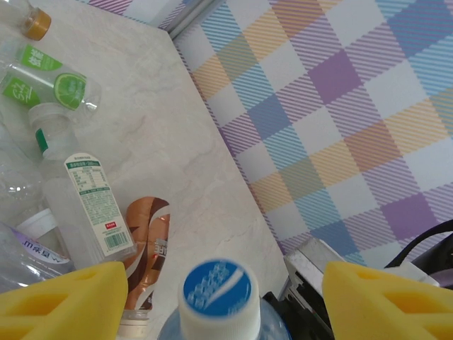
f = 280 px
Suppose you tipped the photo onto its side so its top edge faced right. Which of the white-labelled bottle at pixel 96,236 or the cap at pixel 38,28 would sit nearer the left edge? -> the white-labelled bottle
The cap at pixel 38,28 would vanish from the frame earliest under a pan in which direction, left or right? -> right
